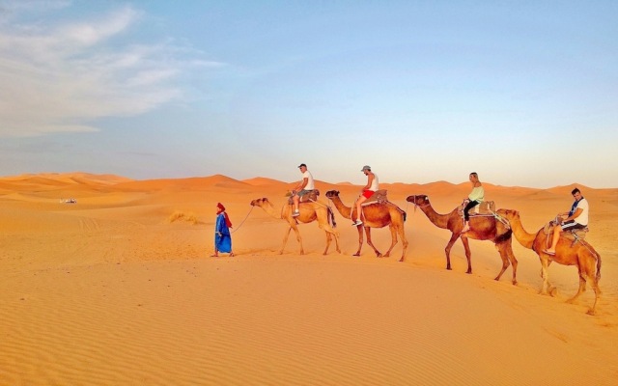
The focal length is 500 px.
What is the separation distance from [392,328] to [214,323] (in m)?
3.07

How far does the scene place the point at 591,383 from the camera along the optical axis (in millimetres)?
8070

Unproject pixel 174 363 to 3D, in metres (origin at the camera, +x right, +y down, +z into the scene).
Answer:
(-1.71, 2.16, 6.35)

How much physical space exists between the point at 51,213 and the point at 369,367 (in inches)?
1327

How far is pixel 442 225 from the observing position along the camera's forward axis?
1616 centimetres

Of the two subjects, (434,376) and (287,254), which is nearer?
(434,376)

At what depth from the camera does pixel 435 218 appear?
644 inches

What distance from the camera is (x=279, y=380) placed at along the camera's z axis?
20.3 ft

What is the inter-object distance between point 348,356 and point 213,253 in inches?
554

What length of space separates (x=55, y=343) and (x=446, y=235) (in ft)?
89.2

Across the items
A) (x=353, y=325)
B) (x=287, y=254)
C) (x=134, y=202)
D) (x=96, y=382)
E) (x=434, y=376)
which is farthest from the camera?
(x=134, y=202)

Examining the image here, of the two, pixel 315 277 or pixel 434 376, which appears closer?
pixel 434 376

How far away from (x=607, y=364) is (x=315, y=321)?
17.4ft

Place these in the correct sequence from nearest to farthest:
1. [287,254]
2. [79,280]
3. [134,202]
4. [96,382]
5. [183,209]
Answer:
[96,382]
[79,280]
[287,254]
[183,209]
[134,202]

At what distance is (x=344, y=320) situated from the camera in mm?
8875

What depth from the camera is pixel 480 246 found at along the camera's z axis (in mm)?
27172

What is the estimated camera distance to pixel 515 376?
761cm

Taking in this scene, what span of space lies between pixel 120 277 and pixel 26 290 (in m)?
2.31

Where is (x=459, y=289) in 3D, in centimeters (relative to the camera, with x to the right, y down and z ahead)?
(377, 241, 1256)

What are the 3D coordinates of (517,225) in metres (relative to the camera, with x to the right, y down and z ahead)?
(5.95, 0.92, 14.31)

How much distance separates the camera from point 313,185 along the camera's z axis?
17953 mm

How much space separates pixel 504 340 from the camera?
9.13 meters

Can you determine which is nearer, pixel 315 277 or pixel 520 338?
pixel 520 338
